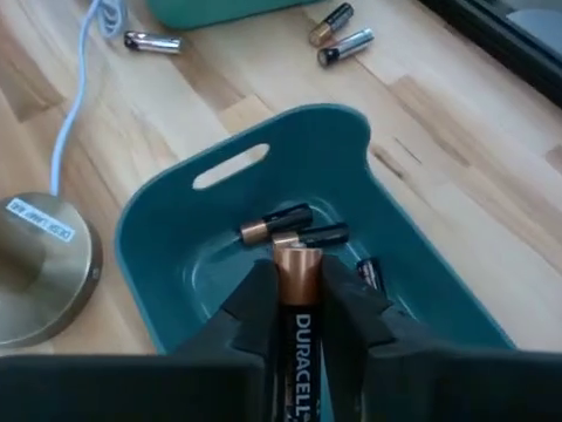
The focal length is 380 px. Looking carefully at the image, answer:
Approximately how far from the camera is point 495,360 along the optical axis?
1.43 inches

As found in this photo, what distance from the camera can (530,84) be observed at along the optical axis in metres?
0.32

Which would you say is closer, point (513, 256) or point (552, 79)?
point (513, 256)

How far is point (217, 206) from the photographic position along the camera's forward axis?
0.738ft

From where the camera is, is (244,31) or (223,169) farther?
(244,31)

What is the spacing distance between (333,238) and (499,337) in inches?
3.97

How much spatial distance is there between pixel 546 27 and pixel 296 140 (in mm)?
1858

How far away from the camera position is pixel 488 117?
307 millimetres

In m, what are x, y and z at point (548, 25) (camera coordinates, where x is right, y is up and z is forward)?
(1.063, 0.742, 1.593)

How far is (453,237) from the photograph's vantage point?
26.3 cm

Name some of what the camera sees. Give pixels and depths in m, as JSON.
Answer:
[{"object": "teal bin", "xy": [164, 276], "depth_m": 0.210}]

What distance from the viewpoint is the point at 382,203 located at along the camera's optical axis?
221mm

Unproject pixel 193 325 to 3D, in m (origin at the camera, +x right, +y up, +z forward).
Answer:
(-0.051, -0.067, 0.217)

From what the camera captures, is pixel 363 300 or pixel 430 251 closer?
pixel 363 300

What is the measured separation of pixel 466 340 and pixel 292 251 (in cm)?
15.5

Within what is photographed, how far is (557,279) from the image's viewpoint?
0.25 metres

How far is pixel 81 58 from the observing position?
0.31 meters
